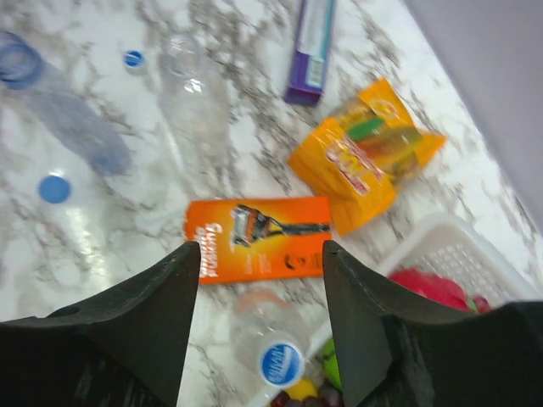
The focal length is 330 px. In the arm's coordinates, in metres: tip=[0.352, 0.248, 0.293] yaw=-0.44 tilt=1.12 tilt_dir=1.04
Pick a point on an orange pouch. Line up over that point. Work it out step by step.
Orange pouch: at (251, 239)
Spot straight below the gripper: (231, 273)
Gap right in the picture ≈ 0.024 m
Gap up in the picture ≈ 0.040 m
Picture right, in the arm's axes = (cos(yaw), sin(yaw)) = (cos(-0.44), sin(-0.44)) = (0.905, -0.426)
Picture up, in the arm's axes = (-sin(yaw), cos(yaw)) = (0.426, 0.905)
Move = gap right × picture right + gap up × picture up = 0.024 × (0.905, -0.426) + 0.040 × (0.426, 0.905) = (0.039, 0.026) m
Target = tip + move = (0.352, 0.248) + (0.039, 0.026) = (0.391, 0.274) m
Length of the move = √(0.039² + 0.026²) = 0.047 m
Lined up to begin with (within 0.02 m)? 0.047 ≥ 0.02, so no
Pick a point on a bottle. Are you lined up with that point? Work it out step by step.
Bottle: at (35, 80)
Spot straight below the gripper: (231, 273)
Gap right in the picture ≈ -0.145 m
Gap up in the picture ≈ 0.122 m
Picture right, in the arm's axes = (cos(yaw), sin(yaw)) = (cos(-0.44), sin(-0.44)) = (0.905, -0.426)
Picture up, in the arm's axes = (-sin(yaw), cos(yaw)) = (0.426, 0.905)
Move = gap right × picture right + gap up × picture up = -0.145 × (0.905, -0.426) + 0.122 × (0.426, 0.905) = (-0.079, 0.172) m
Target = tip + move = (0.352, 0.248) + (-0.079, 0.172) = (0.273, 0.420) m
Length of the move = √((-0.079)² + 0.172²) = 0.189 m
Lined up (within 0.02 m)? 0.189 ≥ 0.02, so no
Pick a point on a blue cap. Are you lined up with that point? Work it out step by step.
Blue cap: at (55, 190)
Spot straight below the gripper: (231, 273)
Gap right in the picture ≈ -0.214 m
Gap up in the picture ≈ 0.100 m
Picture right, in the arm's axes = (cos(yaw), sin(yaw)) = (cos(-0.44), sin(-0.44)) = (0.905, -0.426)
Picture up, in the arm's axes = (-sin(yaw), cos(yaw)) = (0.426, 0.905)
Move = gap right × picture right + gap up × picture up = -0.214 × (0.905, -0.426) + 0.100 × (0.426, 0.905) = (-0.151, 0.182) m
Target = tip + move = (0.352, 0.248) + (-0.151, 0.182) = (0.201, 0.430) m
Length of the move = √((-0.151)² + 0.182²) = 0.236 m
Lined up (within 0.02 m)? 0.236 ≥ 0.02, so no
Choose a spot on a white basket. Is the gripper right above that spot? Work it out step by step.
White basket: at (442, 246)
Spot straight below the gripper: (231, 273)
Gap right in the picture ≈ 0.242 m
Gap up in the picture ≈ 0.026 m
Picture right, in the arm's axes = (cos(yaw), sin(yaw)) = (cos(-0.44), sin(-0.44)) = (0.905, -0.426)
Picture up, in the arm's axes = (-sin(yaw), cos(yaw)) = (0.426, 0.905)
Move = gap right × picture right + gap up × picture up = 0.242 × (0.905, -0.426) + 0.026 × (0.426, 0.905) = (0.230, -0.080) m
Target = tip + move = (0.352, 0.248) + (0.230, -0.080) = (0.582, 0.168) m
Length of the move = √(0.230² + (-0.080)²) = 0.244 m
Lined up (within 0.02 m)? 0.244 ≥ 0.02, so no
